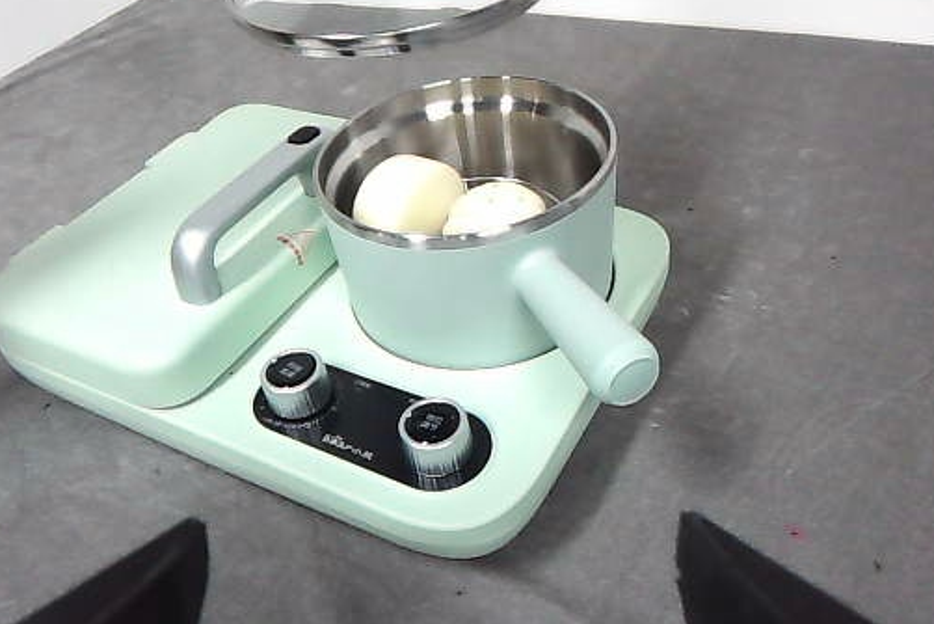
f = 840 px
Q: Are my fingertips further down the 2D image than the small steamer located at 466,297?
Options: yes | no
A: yes
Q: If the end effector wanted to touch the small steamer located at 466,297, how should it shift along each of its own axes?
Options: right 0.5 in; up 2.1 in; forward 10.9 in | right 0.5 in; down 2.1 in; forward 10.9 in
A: right 0.5 in; down 2.1 in; forward 10.9 in
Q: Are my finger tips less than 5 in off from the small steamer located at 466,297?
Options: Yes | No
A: No
